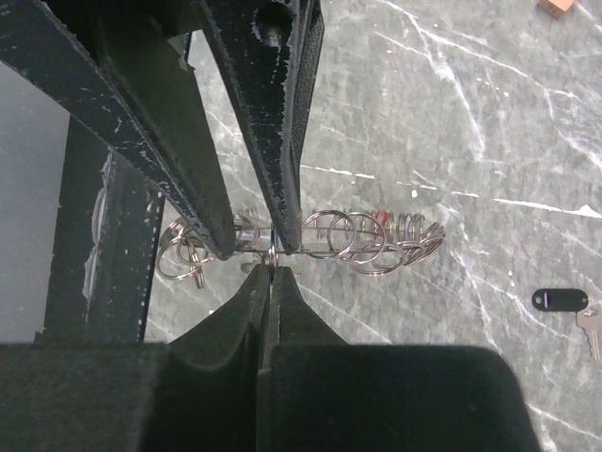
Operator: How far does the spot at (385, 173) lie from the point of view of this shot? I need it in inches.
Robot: 16.2
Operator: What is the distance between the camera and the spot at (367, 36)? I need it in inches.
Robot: 16.0
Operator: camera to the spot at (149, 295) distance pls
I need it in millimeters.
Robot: 443
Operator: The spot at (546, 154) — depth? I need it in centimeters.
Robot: 39.7
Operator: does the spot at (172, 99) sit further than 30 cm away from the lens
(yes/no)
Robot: no
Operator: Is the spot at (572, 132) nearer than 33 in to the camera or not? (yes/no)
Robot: yes
